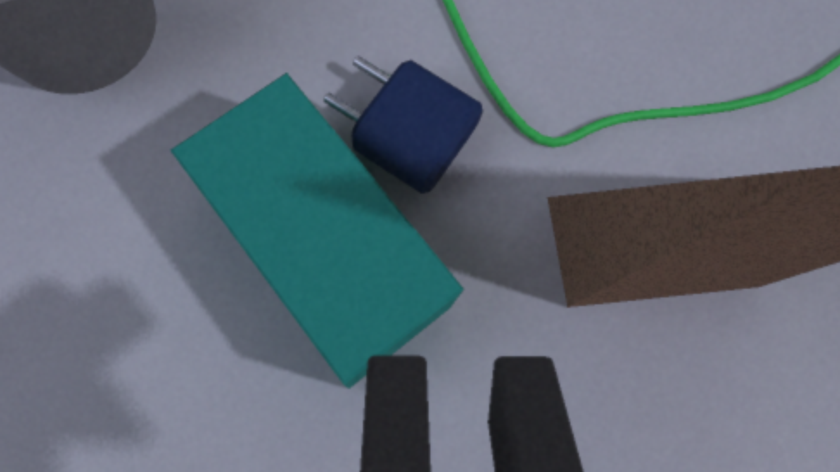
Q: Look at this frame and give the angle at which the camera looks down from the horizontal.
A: roughly 75°
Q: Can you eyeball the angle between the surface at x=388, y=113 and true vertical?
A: roughly 90°
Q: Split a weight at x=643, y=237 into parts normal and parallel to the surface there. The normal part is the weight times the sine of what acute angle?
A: roughly 0°
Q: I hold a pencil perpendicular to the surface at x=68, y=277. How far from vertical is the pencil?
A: roughly 0°
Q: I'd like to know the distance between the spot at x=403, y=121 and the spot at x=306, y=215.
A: roughly 2.2 in
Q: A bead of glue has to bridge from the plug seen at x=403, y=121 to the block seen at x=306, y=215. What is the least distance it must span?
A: roughly 0.3 in
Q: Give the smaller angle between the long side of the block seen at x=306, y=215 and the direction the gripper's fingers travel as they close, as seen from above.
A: roughly 51°
